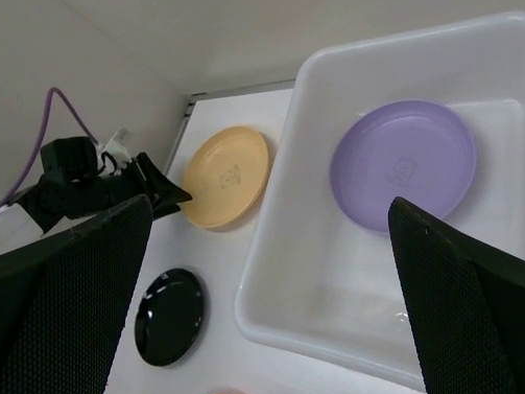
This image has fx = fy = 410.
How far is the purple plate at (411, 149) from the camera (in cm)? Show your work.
Actual span: about 19.4 cm
Opposite edges: (330, 182), (474, 146)
Span in pixels = sqrt((474 - 330)^2 + (182 - 146)^2) = 148 px
Distance = focal length * actual span / span in pixels = 410 * 19.4 / 148 = 53.7 cm
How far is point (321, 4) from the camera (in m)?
0.597
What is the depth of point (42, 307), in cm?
8.3
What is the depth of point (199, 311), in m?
0.632
